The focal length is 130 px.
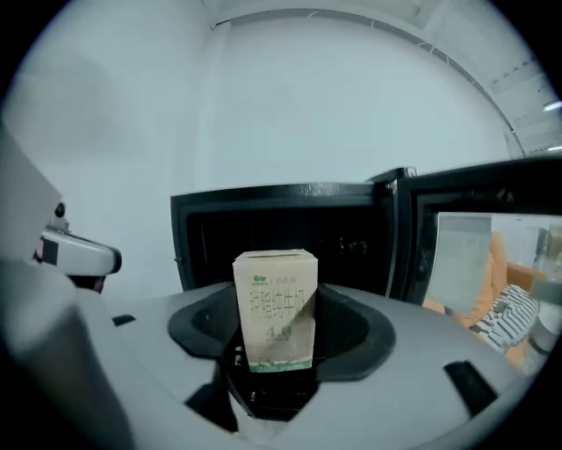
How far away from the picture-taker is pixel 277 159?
0.51 metres

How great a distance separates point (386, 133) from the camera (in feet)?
1.47

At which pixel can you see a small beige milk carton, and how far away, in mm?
(275, 308), 78 mm

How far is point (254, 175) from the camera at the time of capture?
518mm

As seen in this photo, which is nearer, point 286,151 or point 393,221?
point 393,221

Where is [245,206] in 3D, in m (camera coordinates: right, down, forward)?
(-0.050, -0.020, 0.181)

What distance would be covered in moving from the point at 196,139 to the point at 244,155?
0.812 feet

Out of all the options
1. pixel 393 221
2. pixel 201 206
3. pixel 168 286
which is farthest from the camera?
pixel 168 286

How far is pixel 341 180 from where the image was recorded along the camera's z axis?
494mm

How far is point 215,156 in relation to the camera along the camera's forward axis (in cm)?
51.7

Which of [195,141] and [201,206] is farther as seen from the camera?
[195,141]

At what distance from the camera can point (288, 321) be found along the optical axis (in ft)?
0.26

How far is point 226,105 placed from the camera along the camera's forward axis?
0.49 m

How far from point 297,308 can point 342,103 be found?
76.0 cm

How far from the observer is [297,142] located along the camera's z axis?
1.620 ft

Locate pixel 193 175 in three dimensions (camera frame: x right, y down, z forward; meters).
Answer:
(-0.376, -0.198, 0.491)

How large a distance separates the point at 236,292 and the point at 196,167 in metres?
0.60

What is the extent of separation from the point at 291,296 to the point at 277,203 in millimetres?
123
